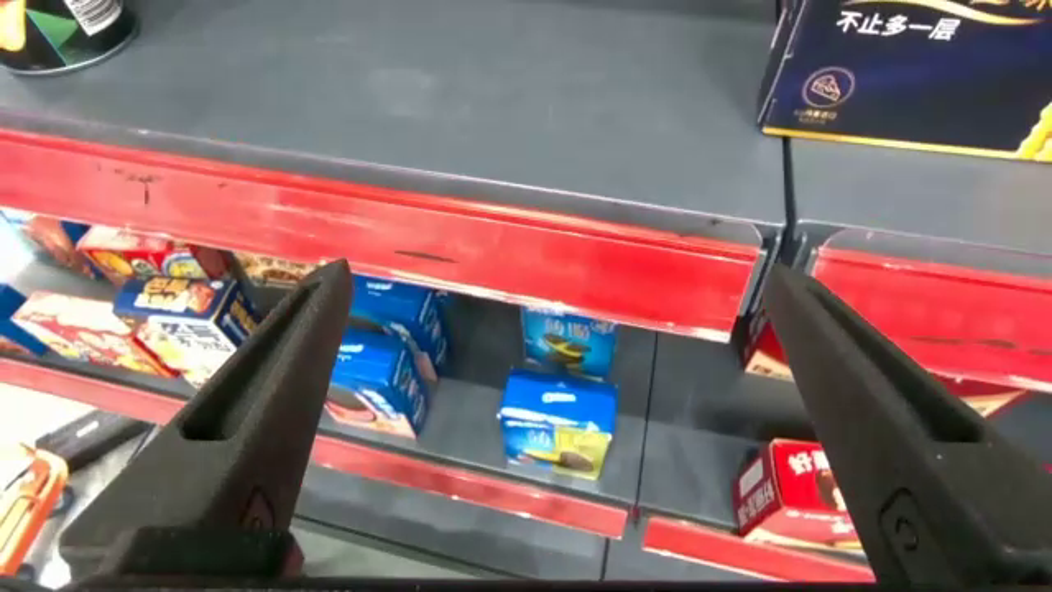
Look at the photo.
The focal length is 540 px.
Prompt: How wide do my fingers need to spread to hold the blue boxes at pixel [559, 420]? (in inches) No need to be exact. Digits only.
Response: 4

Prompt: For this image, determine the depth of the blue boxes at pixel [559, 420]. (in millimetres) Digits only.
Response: 477

